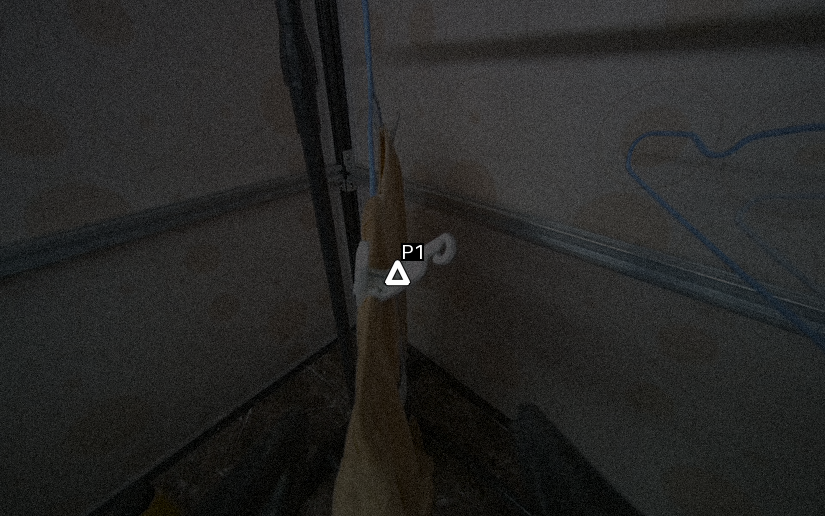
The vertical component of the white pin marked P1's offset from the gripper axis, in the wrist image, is 1.4cm up.
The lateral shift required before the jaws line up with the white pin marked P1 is 0.8cm to the left.
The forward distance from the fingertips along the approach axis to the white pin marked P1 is 6.8cm.
